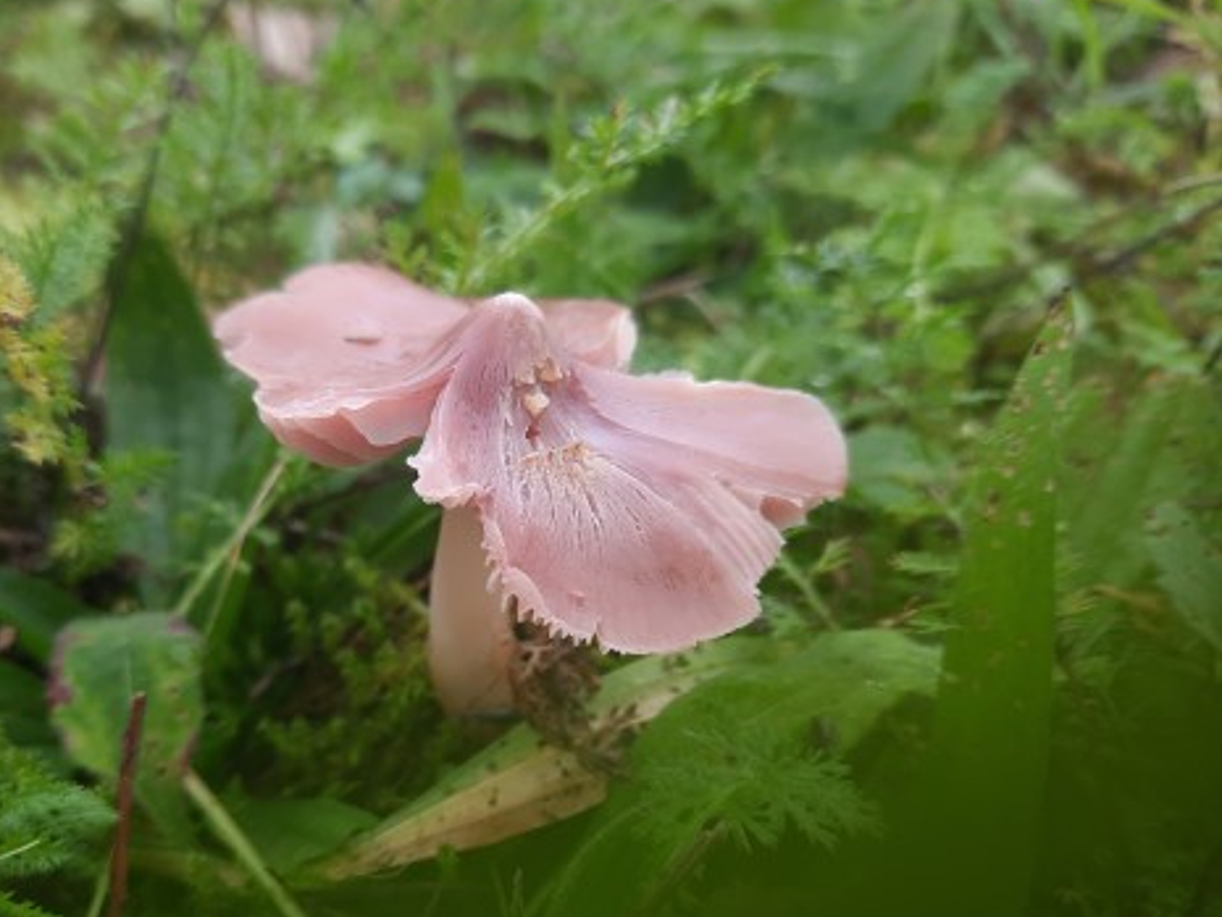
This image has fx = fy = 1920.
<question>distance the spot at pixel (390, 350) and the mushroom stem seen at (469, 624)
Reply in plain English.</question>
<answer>The vector from the spot at pixel (390, 350) to the mushroom stem seen at (469, 624) has a length of 2.7 cm.</answer>
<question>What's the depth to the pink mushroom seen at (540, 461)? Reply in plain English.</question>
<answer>The pink mushroom seen at (540, 461) appears at a camera distance of 16.7 cm.</answer>
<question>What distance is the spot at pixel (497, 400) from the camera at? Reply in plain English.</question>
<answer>The estimated depth of the spot at pixel (497, 400) from the camera is 17.1 cm.</answer>
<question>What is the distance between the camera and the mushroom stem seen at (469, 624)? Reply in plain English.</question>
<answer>Along the camera's viewing axis, the mushroom stem seen at (469, 624) is 18.2 cm out.</answer>
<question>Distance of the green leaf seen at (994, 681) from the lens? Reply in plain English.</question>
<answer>The camera is separated from the green leaf seen at (994, 681) by 16.2 cm.</answer>
